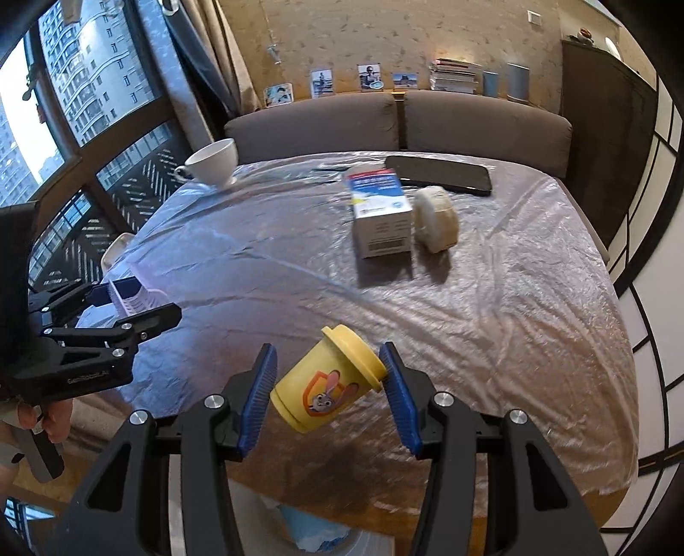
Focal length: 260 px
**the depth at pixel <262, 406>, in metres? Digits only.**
0.090

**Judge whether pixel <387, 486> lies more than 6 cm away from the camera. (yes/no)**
Yes.

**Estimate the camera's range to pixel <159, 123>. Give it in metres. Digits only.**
0.985

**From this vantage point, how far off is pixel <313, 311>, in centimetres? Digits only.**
21.4

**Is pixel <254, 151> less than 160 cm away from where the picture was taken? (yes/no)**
Yes.

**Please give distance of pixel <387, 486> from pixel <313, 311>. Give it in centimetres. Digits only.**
14.3

